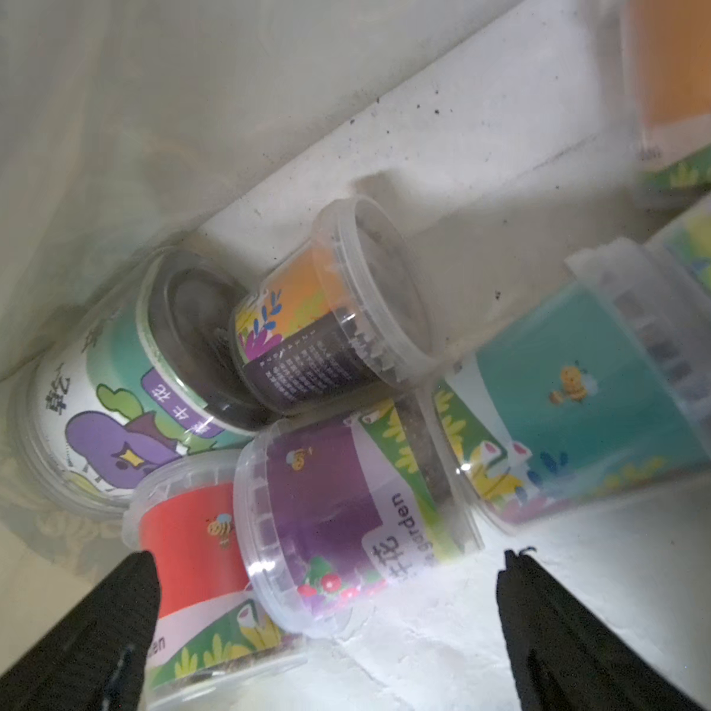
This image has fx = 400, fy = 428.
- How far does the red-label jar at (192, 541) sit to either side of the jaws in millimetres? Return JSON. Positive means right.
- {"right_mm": -42}
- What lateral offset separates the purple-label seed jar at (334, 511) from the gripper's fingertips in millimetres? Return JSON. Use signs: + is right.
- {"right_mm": 3}
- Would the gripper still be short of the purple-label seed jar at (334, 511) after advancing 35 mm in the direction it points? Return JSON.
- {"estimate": false}
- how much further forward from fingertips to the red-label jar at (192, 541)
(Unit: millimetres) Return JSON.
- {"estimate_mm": 26}
